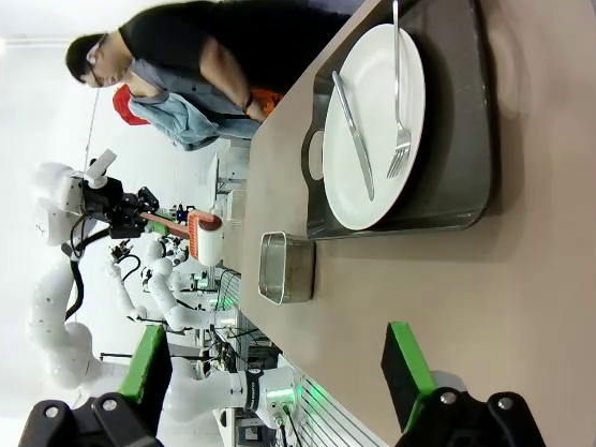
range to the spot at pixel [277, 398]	1038 mm
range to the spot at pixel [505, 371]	255 mm
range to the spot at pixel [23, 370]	3631 mm
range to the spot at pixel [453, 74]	339 mm
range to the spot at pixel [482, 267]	298 mm
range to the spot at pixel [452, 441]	87 mm
